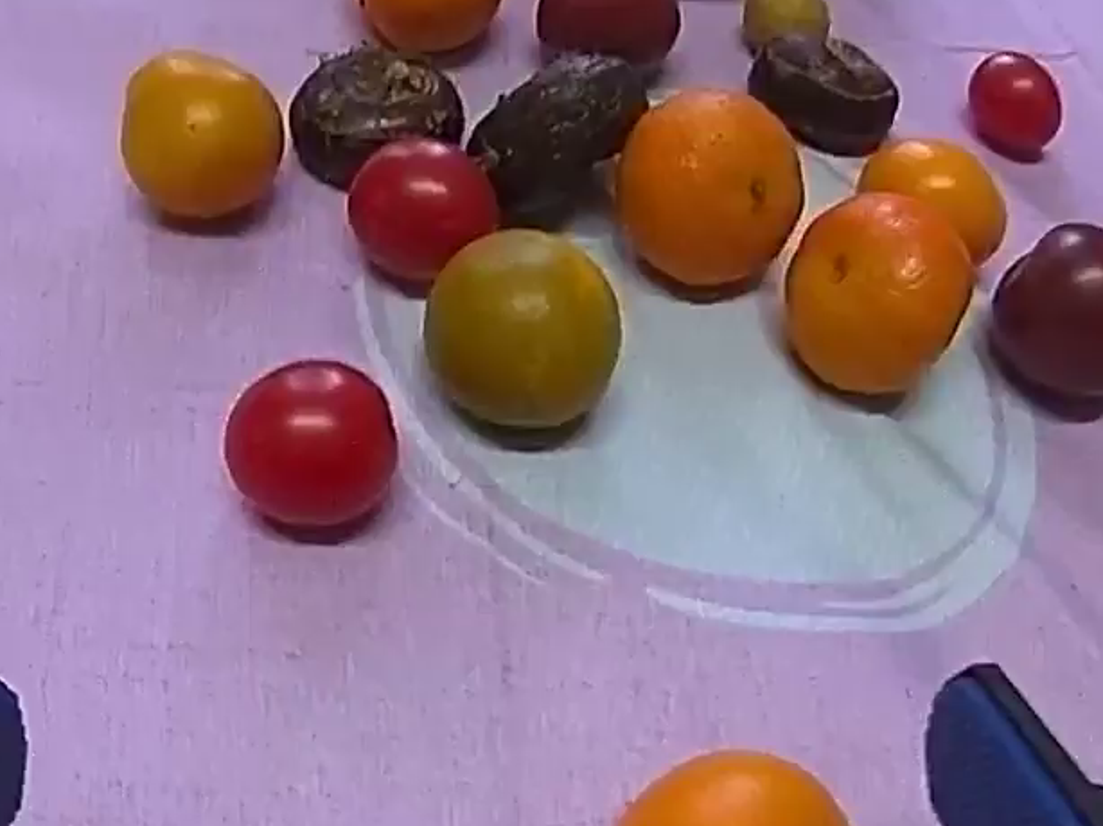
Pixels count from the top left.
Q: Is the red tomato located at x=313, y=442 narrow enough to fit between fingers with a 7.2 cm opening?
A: Yes.
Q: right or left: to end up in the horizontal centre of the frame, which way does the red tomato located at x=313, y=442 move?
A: right
